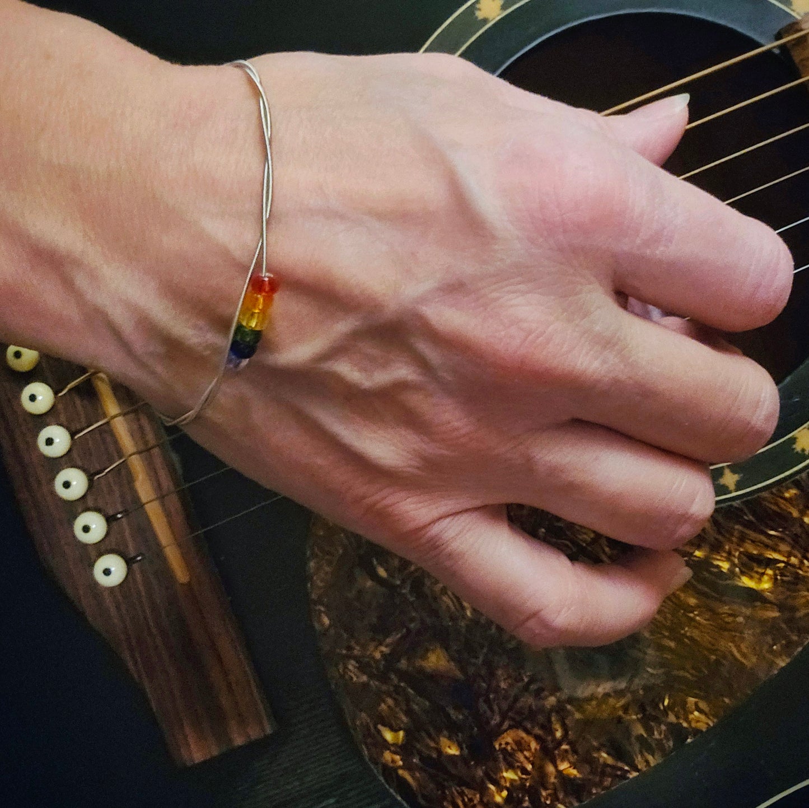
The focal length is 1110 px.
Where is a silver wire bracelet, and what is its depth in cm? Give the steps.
Pixel: (262, 276)
Endpoints: (185, 425), (249, 62)
Span in the image = sqrt((249 - 185)^2 + (425 - 62)^2) = 369 px
Physical span: about 6.0 cm
Distance from the camera = focal length * physical span / span in the image = 1110 * 6.0 / 369 = 18.0 cm
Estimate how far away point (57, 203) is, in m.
0.186
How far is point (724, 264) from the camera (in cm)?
18.6
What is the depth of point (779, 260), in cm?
18.9
